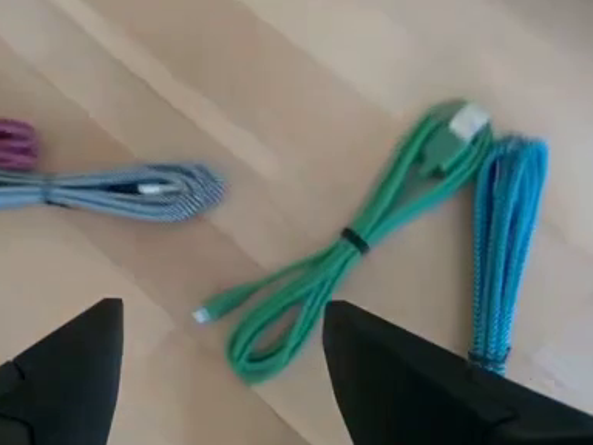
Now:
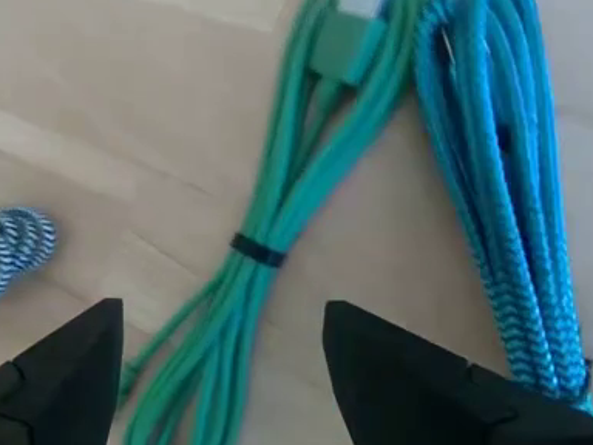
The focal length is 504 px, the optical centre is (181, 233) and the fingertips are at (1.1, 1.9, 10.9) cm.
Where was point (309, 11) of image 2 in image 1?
[429, 121]
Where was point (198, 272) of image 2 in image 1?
[310, 244]
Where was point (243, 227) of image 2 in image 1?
[351, 226]
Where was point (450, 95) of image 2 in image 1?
[490, 194]
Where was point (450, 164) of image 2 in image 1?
[479, 228]
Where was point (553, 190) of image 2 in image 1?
[524, 258]
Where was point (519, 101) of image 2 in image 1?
[524, 211]
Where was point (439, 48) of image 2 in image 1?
[494, 169]
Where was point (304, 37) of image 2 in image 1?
[423, 135]
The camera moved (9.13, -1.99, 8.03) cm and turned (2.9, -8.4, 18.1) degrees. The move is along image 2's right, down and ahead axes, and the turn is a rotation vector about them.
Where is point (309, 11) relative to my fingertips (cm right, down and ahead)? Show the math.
Same point in image 1: (429, 121)
Lens distortion: small
Corrected for the turn = (429, 121) rotated by (-2.9, 8.4, -18.1) degrees = (475, 51)
Parallax in x = 475 - 309 = 166 px
Pixels from centre = 475 - 181 = 294 px
Depth = (focal length × move right - pixels from centre × move ahead) / parallax = (504 × 9.13 - 294 × 8.03) / 166 = (4601.52 - 2360.82) / 166 = 2240.7 / 166 = 13.5 cm
Right of the camera = (x - centre x) × depth / focal length = (309 - 181) × 13.5 / 504 = 3.4 cm
Down from the camera = (y - centre y) × depth / focal length = (11 - 233) × 13.5 / 504 = -5.9 cm
Offset = (right, down, depth) - fingertips = (3.4, -5.9, 13.5) - (1.1, 1.9, 10.9) = (2.3, -7.8, 2.6) cm
Between the fingers? no
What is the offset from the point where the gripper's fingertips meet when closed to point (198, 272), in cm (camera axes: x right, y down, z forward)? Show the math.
Same point in image 1: (310, 244)
Lens distortion: small
Corrected for the turn = (310, 244) rotated by (-2.9, 8.4, -18.1) degrees = (392, 216)
Parallax in x = 392 - 198 = 194 px
Pixels from centre = 392 - 181 = 211 px
Depth = (focal length × move right - pixels from centre × move ahead) / parallax = (504 × 9.13 - 211 × 8.03) / 194 = (4601.52 - 1694.33) / 194 = 2907.19 / 194 = 15.0 cm
Right of the camera = (x - centre x) × depth / focal length = (198 - 181) × 15.0 / 504 = 0.5 cm
Down from the camera = (y - centre y) × depth / focal length = (272 - 233) × 15.0 / 504 = 1.2 cm
Offset = (right, down, depth) - fingertips = (0.5, 1.2, 15.0) - (1.1, 1.9, 10.9) = (-0.6, -0.7, 4.1) cm
Between the fingers? no
